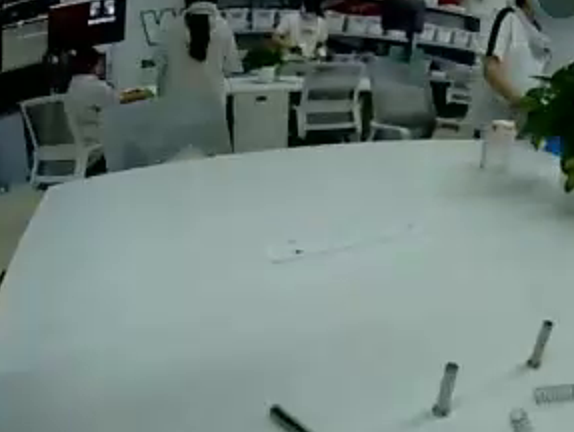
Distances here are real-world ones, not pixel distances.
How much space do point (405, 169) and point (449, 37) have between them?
216.45 inches

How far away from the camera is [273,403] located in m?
0.37

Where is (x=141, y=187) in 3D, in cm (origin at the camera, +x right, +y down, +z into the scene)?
(-34.8, -7.3, 95.8)

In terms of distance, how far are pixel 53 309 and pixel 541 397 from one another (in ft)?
2.00

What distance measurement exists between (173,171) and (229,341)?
698 millimetres

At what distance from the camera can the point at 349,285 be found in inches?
21.58

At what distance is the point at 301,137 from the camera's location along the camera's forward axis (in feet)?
10.30

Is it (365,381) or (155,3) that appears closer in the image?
(365,381)

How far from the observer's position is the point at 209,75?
241.8cm

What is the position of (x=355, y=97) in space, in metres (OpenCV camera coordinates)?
(0.485, -0.922, 3.163)

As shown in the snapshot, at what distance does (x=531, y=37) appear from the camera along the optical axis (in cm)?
151.0

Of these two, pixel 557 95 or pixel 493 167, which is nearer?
pixel 557 95

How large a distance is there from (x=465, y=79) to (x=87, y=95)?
4.98 m

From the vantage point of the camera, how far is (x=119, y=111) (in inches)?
47.68

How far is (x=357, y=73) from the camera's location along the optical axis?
312.1cm

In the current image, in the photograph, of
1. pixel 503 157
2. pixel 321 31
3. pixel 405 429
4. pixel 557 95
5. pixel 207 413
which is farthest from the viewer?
pixel 321 31

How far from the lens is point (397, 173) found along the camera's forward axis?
1.01 metres

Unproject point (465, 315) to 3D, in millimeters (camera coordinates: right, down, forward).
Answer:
(214, 120, 471)

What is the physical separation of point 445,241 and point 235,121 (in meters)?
2.52

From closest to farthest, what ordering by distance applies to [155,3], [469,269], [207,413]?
[207,413] < [469,269] < [155,3]

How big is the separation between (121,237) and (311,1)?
17.859ft

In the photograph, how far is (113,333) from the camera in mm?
472

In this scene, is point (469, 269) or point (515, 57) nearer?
point (469, 269)
